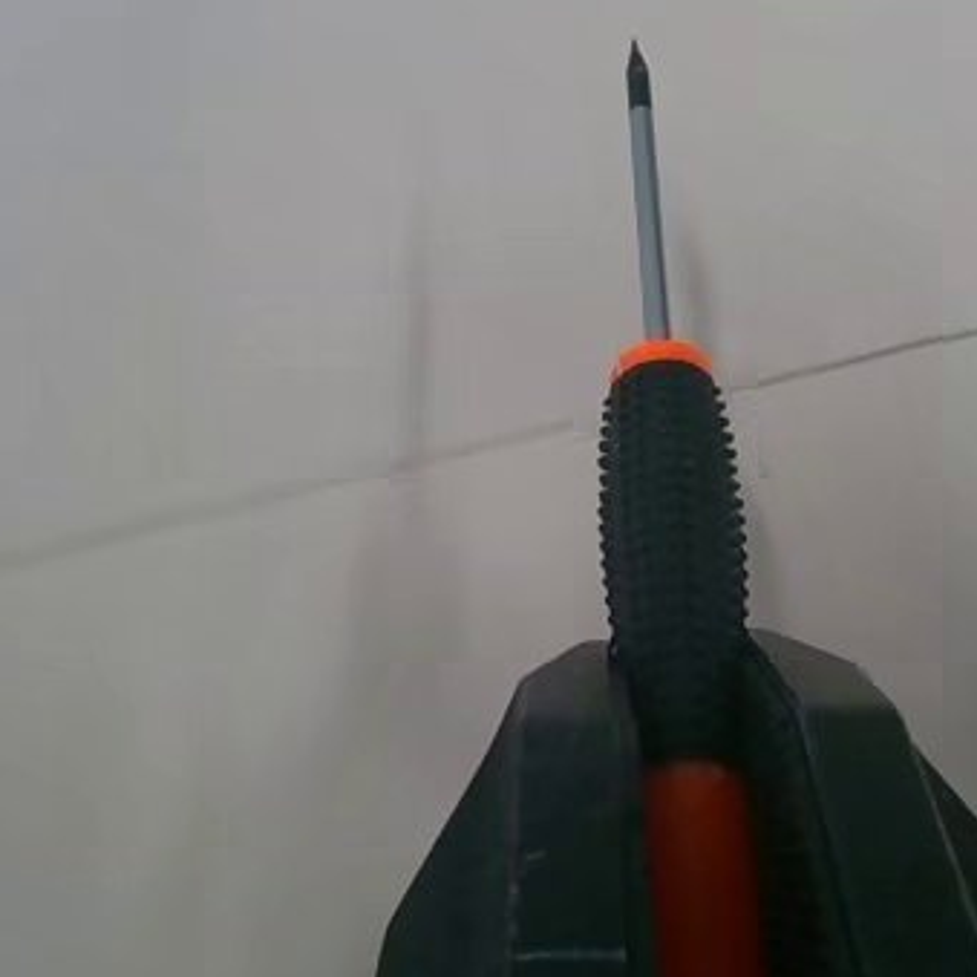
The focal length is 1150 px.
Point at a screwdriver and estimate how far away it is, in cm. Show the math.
Location: (672, 523)
Edge pixels: (614, 637), (743, 628)
Size in pixels = sqrt((743 - 614)**2 + (637 - 628)**2) = 129 px
True size ~ 1.0 cm
Depth = focal length * true size / size in pixels = 1150 * 1.0 / 129 = 8.9 cm
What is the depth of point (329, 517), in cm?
16.5
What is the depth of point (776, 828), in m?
0.074
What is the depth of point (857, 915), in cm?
6.1
